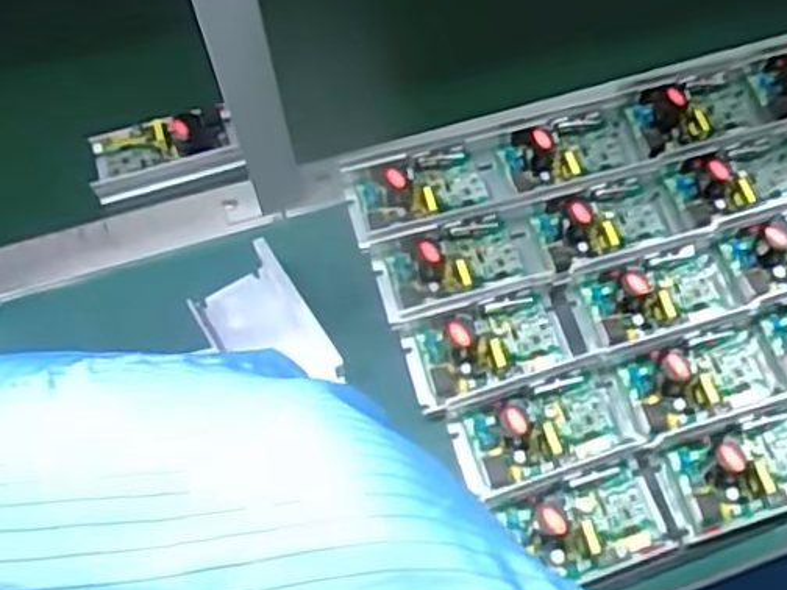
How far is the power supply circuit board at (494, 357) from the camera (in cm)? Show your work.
Edges: (410, 373), (556, 318)
Real size ≈ 12.6 cm
Apparent size = √((556 − 410)² + (373 − 318)²) = 156 px
Focal length ≈ 940 px
Depth = focal length × real size / apparent size = 940 × 12.6 / 156 = 75.9 cm
